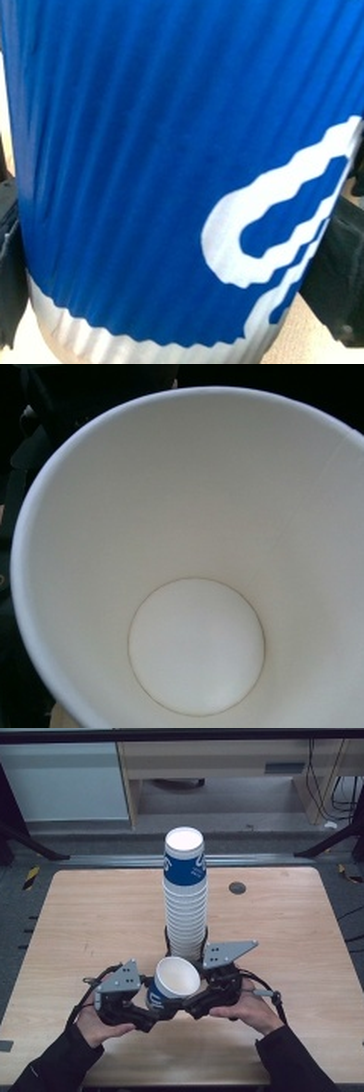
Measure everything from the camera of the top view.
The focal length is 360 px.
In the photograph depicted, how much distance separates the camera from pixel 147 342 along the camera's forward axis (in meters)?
0.064

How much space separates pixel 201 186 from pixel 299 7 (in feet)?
0.078

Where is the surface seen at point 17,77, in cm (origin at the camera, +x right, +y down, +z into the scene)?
(-2.4, -1.6, 5.0)

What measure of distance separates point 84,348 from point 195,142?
0.046 meters

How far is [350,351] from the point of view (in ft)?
0.697

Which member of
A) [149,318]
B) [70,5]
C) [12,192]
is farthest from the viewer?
[12,192]

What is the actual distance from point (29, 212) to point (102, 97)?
0.029m

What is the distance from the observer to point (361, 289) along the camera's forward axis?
7.6 centimetres

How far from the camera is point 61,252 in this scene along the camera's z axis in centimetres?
6.0

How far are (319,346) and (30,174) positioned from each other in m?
0.203

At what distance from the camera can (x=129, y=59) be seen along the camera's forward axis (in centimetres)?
4.2

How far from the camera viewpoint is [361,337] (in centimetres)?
8.0

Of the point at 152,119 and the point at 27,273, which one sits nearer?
the point at 152,119

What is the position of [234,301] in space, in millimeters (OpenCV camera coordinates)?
(8, 20, 63)

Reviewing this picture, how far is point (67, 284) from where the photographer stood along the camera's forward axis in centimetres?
6.2

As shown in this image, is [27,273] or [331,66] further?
[27,273]

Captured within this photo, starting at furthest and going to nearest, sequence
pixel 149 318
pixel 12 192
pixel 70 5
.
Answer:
pixel 12 192 → pixel 149 318 → pixel 70 5

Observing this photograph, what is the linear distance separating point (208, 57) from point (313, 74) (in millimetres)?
13

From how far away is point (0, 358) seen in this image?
0.168 m

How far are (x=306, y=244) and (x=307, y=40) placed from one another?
0.035 m

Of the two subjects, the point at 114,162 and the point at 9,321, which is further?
the point at 9,321

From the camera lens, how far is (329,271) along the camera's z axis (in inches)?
3.30

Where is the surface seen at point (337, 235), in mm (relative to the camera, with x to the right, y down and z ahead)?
(32, 11, 82)
